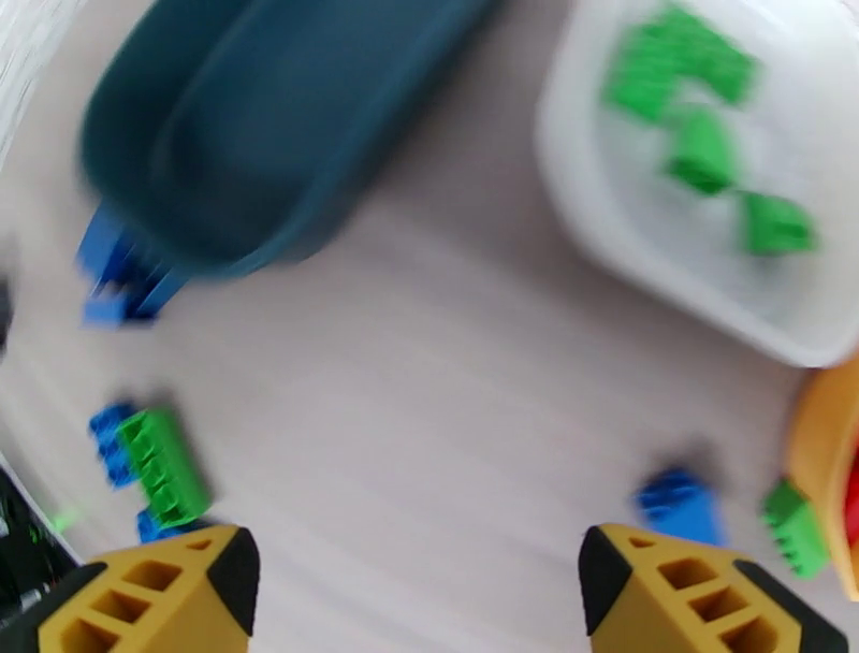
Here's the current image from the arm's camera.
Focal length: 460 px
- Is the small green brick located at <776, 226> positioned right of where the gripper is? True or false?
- True
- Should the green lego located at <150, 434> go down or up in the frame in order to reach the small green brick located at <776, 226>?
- Up
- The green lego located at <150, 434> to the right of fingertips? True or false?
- False
